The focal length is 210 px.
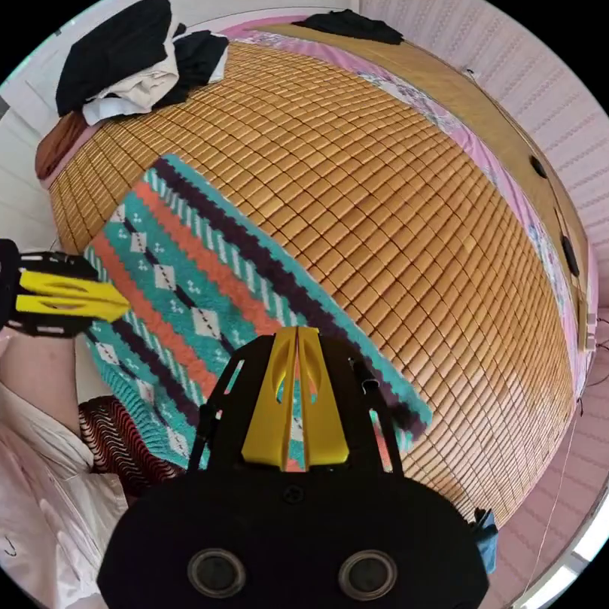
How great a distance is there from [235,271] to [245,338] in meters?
0.078

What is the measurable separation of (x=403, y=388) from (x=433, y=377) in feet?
0.203

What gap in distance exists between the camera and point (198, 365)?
0.708ft

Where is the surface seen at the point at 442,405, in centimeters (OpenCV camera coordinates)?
(20.6, 14.2, 24.9)

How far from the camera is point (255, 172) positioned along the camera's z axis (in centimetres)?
27.6

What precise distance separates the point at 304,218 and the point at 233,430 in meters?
0.266

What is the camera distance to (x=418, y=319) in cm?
26.4

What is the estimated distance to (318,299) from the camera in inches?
9.39

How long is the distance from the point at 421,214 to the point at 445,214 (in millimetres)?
54

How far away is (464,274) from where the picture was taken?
28.0cm

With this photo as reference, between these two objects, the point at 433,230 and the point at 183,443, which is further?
the point at 433,230

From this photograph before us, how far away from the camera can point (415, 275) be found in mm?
273

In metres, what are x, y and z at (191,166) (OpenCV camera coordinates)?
(-0.176, -0.225, 0.270)

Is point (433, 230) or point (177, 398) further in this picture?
point (433, 230)

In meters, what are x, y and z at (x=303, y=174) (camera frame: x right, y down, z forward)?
(0.000, -0.194, 0.283)

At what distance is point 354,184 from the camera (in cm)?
28.7

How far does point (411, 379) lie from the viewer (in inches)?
9.87

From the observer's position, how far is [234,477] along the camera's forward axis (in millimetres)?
41

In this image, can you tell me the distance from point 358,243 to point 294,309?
128 mm

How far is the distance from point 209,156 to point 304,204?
182 millimetres
